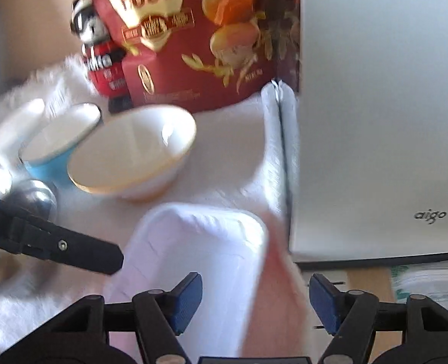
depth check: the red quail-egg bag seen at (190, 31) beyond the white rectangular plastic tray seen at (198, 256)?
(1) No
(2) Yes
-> (2) Yes
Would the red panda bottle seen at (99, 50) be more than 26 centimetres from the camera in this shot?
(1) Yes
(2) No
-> (1) Yes
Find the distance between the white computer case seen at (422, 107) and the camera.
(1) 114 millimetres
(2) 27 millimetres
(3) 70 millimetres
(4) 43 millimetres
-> (1) 114 millimetres
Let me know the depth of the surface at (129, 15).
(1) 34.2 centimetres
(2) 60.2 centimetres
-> (1) 34.2 centimetres
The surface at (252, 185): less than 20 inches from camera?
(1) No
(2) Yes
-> (2) Yes
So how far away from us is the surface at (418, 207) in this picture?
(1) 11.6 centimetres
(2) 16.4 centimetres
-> (2) 16.4 centimetres
